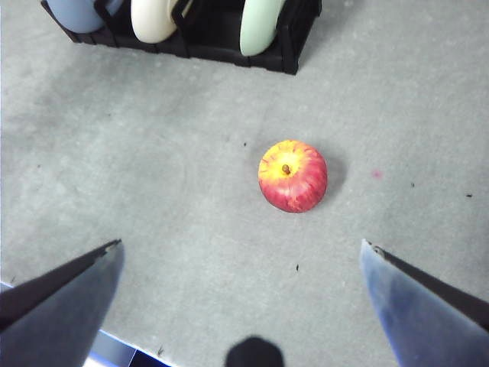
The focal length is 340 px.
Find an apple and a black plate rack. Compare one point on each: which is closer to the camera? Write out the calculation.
Apple: pixel (293, 168), depth: about 33.7 cm
Black plate rack: pixel (208, 34), depth: about 51.0 cm
Depths: 33.7 < 51.0
Answer: apple
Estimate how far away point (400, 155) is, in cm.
37.9
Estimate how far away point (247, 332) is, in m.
0.34
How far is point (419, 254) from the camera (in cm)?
33.5
